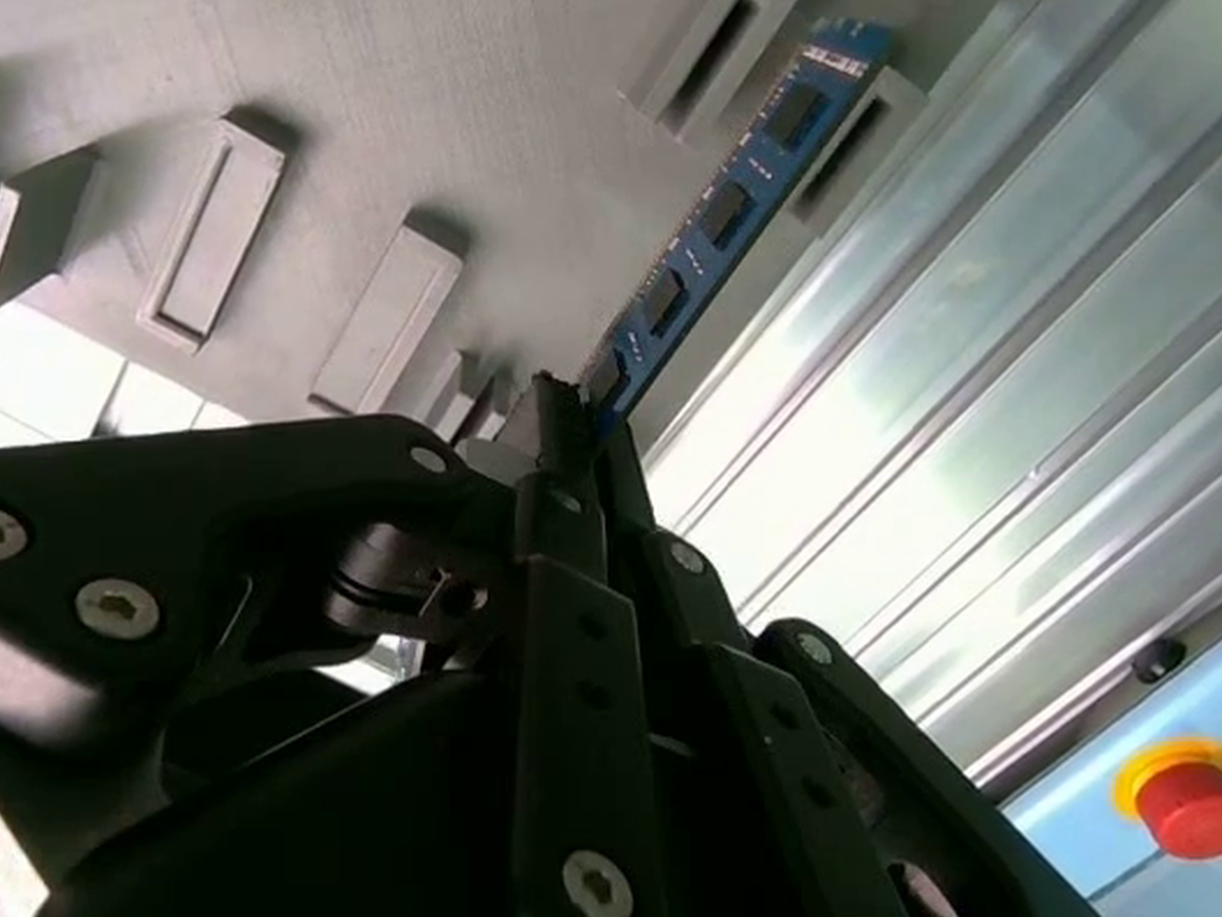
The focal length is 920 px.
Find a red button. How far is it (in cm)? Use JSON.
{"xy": [1190, 804], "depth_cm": 26.8}
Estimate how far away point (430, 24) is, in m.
0.204
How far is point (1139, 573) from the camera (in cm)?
28.6
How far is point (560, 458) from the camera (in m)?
0.138
